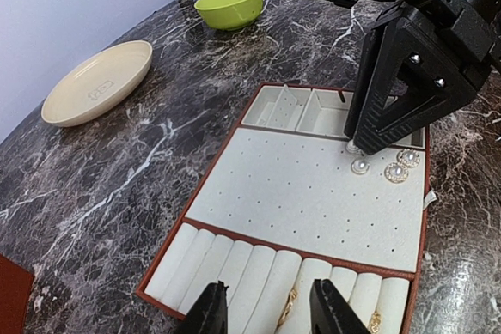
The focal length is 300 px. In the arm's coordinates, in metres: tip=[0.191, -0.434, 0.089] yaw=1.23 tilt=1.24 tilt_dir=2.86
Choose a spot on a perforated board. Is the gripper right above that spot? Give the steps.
Perforated board: pixel (280, 188)
Where the gripper would land: (287, 320)
Error right in the picture ~ -0.002 m
Error up in the picture ~ 0.085 m
Picture right, in the arm's axes = (cos(yaw), sin(yaw)) = (cos(1.23), sin(1.23)) = (0.334, 0.942)
Picture up, in the arm's axes = (-sin(yaw), cos(yaw)) = (-0.942, 0.334)
Move = error right * picture right + error up * picture up = -0.002 * (0.334, 0.942) + 0.085 * (-0.942, 0.334) = (-0.081, 0.027) m
Target = tip + move = (0.191, -0.434) + (-0.081, 0.027) = (0.110, -0.407) m
Distance to move = sqrt((-0.081)**2 + 0.027**2) = 0.085 m
Lined up (within 0.02 m)? 0.085 >= 0.02, so no
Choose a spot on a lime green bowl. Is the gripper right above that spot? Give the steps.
Lime green bowl: pixel (230, 8)
Where the gripper would land: (287, 320)
Error right in the picture ~ -0.052 m
Error up in the picture ~ 0.380 m
Picture right, in the arm's axes = (cos(yaw), sin(yaw)) = (cos(1.23), sin(1.23)) = (0.334, 0.942)
Picture up, in the arm's axes = (-sin(yaw), cos(yaw)) = (-0.942, 0.334)
Move = error right * picture right + error up * picture up = -0.052 * (0.334, 0.942) + 0.380 * (-0.942, 0.334) = (-0.375, 0.078) m
Target = tip + move = (0.191, -0.434) + (-0.375, 0.078) = (-0.184, -0.356) m
Distance to move = sqrt((-0.375)**2 + 0.078**2) = 0.383 m
Lined up (within 0.02 m)? 0.383 >= 0.02, so no
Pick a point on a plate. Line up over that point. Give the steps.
Plate: pixel (104, 80)
Where the gripper would land: (287, 320)
Error right in the picture ~ -0.272 m
Error up in the picture ~ 0.337 m
Picture right, in the arm's axes = (cos(yaw), sin(yaw)) = (cos(1.23), sin(1.23)) = (0.334, 0.942)
Picture up, in the arm's axes = (-sin(yaw), cos(yaw)) = (-0.942, 0.334)
Move = error right * picture right + error up * picture up = -0.272 * (0.334, 0.942) + 0.337 * (-0.942, 0.334) = (-0.408, -0.144) m
Target = tip + move = (0.191, -0.434) + (-0.408, -0.144) = (-0.217, -0.578) m
Distance to move = sqrt((-0.408)**2 + (-0.144)**2) = 0.433 m
Lined up before moving (within 0.02 m)? 0.433 >= 0.02, so no
